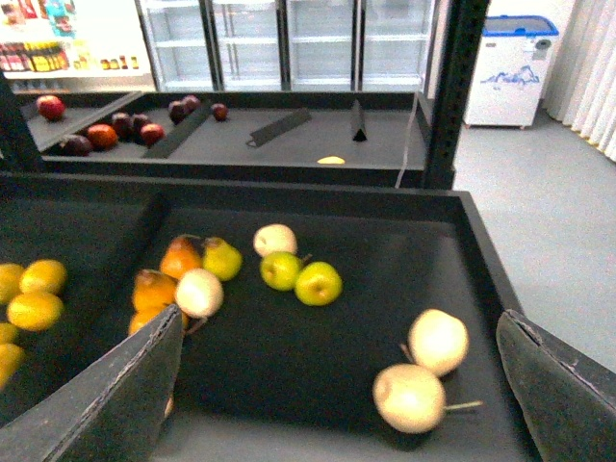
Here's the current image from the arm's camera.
Comparing how far the point at x=568, y=355 and the point at x=399, y=378 are from the camera, the farther is the point at x=399, y=378.
Comparing the point at x=303, y=323 and the point at x=290, y=233, the smaller distance from the camera belongs to the point at x=303, y=323.
The distance from the point at x=399, y=378 to the point at x=542, y=402 is 431 millimeters.
